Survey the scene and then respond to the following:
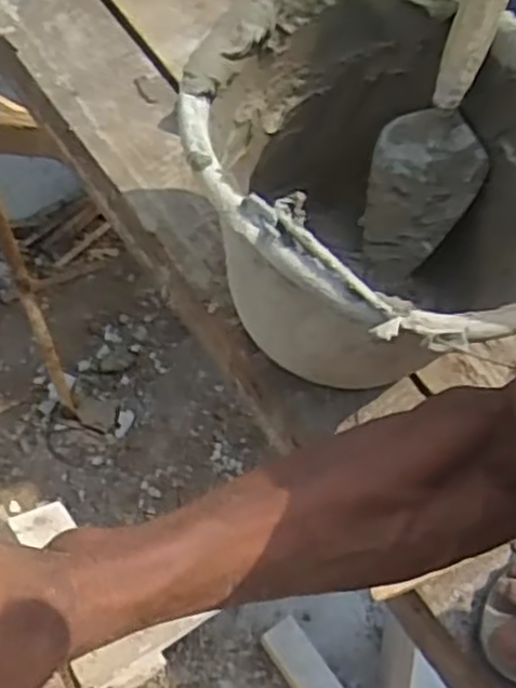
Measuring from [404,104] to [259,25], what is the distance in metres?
0.145

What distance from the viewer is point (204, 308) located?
27.36 inches

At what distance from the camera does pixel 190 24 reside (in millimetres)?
829

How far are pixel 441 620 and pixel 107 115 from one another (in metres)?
0.545

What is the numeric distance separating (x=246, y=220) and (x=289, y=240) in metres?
0.030

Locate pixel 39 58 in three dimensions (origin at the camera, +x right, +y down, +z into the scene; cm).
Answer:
(-21.9, -28.3, 79.5)

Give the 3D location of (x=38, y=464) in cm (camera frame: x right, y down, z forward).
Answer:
(-75.5, 41.5, 264.5)

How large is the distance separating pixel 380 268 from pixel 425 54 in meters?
0.169

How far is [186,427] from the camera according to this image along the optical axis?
2714 mm

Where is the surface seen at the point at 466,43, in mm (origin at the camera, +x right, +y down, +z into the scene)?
(141, -203, 566)

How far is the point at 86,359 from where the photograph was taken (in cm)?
284.0

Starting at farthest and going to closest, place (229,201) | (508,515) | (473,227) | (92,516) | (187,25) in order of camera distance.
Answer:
(92,516) > (187,25) > (473,227) > (229,201) > (508,515)

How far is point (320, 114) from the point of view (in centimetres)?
65.9

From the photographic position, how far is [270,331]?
0.615 metres

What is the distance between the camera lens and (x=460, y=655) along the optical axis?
0.596 m

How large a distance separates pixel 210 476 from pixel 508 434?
2.302 metres

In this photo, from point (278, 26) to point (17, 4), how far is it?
367 mm

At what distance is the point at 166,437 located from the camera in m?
2.681

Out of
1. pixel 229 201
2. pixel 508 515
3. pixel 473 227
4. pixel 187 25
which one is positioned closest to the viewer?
pixel 508 515

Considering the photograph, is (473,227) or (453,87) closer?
(453,87)

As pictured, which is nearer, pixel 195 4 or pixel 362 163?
pixel 362 163

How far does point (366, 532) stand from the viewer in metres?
0.372

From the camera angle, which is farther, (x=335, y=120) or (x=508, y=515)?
(x=335, y=120)
